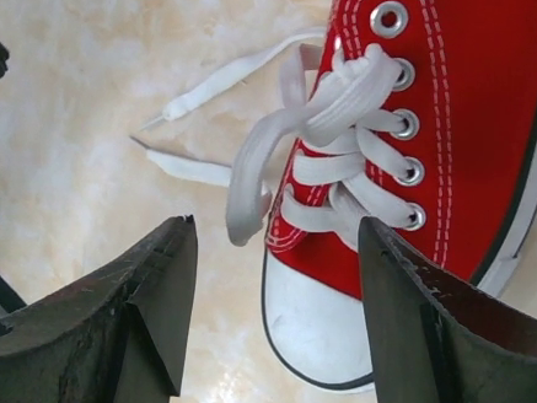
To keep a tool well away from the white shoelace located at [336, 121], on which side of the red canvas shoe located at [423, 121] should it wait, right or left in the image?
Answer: right
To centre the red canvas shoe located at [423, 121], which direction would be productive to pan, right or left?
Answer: right
